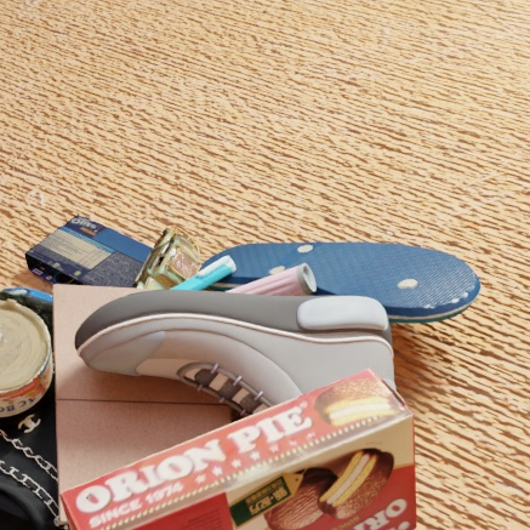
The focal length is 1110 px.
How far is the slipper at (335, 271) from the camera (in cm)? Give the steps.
Opposite edges: (218, 284), (479, 284)
Physical size across the view ≈ 23.7 cm
Size in the image = 479 - 218 = 261 px
Depth = focal length * physical size / size in the image = 1110 * 23.7 / 261 = 100.8 cm
